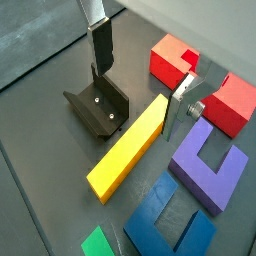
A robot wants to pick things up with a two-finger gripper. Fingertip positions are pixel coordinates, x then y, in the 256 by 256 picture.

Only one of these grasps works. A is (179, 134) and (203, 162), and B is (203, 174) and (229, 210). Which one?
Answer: A

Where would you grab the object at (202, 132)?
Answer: [[212, 159], [237, 193]]

